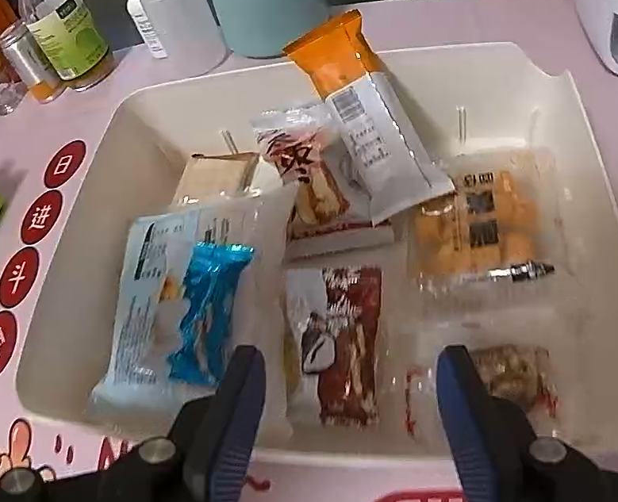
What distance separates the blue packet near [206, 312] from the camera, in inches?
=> The blue packet near [206, 312] sits about 9.2 in away.
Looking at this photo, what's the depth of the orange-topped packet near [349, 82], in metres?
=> I'd estimate 0.276 m.
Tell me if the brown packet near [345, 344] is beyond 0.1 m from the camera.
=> yes
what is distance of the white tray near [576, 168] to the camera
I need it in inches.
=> Around 9.5 in.
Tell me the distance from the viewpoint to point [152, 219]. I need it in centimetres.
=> Depth: 31.8 cm.
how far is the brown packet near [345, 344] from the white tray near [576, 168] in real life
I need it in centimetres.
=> It comes to 16.2 cm.
